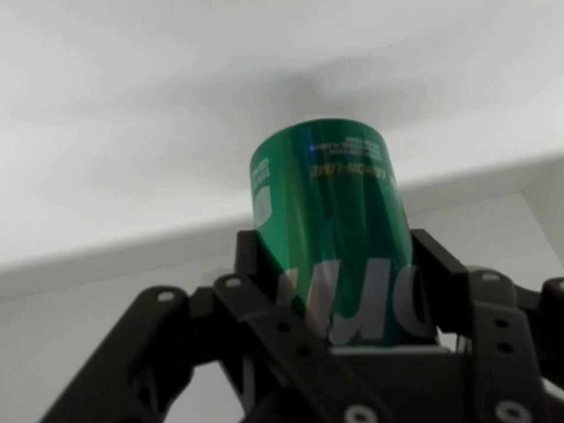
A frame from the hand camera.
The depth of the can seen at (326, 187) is 6 inches.
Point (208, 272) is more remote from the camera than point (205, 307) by 12 inches.
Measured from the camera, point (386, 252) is 5 inches away.
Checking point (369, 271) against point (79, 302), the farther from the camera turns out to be point (79, 302).
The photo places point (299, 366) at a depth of 3 inches.
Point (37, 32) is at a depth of 7 inches.
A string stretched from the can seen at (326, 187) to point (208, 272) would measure 12 inches.
